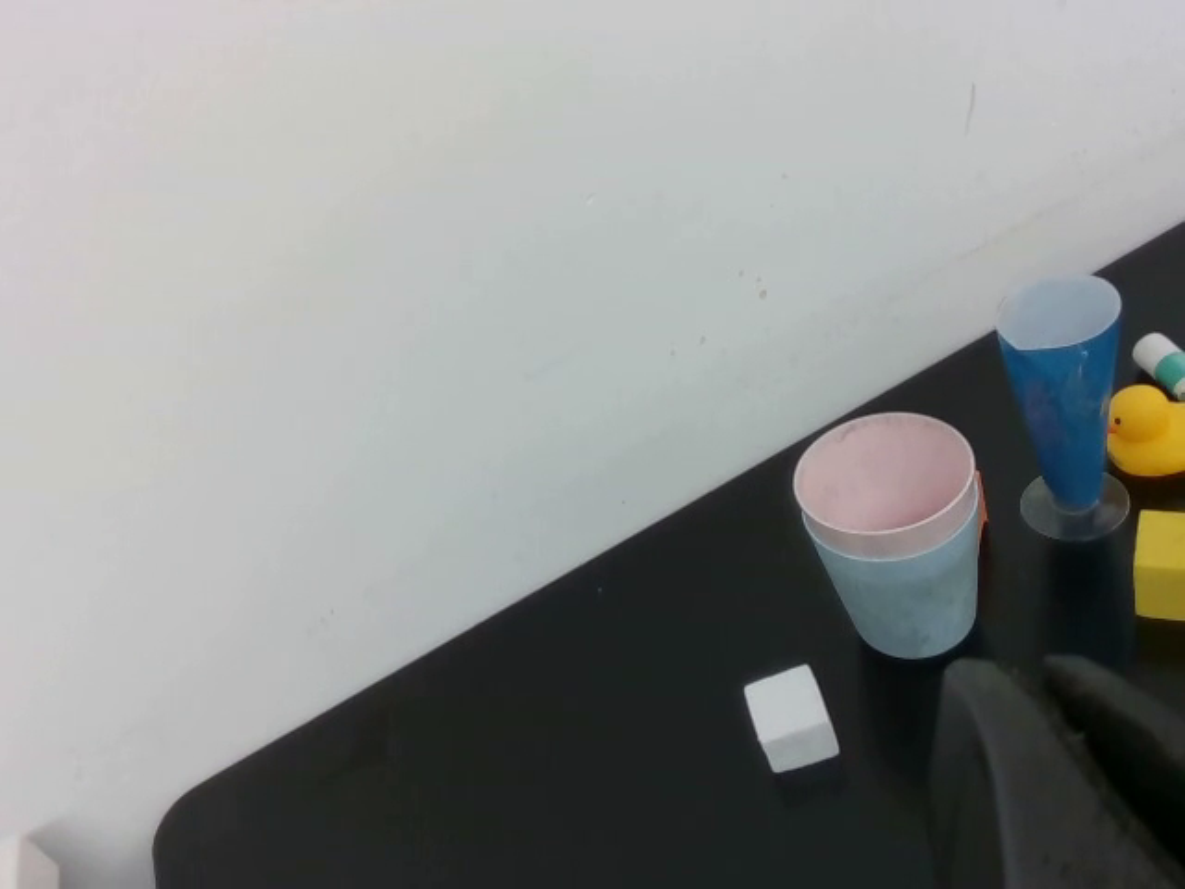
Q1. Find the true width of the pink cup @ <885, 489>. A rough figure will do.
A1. 3 inches

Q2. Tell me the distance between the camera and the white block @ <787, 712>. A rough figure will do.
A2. 21 inches

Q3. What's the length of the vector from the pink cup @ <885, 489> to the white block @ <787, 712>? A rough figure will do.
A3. 5 inches

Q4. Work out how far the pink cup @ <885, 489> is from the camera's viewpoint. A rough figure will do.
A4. 22 inches

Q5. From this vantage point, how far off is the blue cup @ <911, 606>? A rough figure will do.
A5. 21 inches

